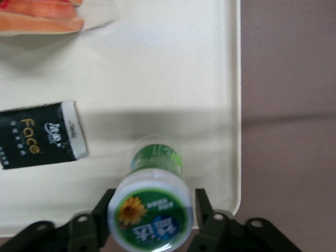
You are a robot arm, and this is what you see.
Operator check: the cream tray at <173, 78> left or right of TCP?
Right
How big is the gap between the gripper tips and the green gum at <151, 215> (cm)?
3 cm
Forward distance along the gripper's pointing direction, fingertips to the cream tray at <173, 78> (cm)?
4 cm
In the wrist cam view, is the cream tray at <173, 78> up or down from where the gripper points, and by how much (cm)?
Up 9 cm
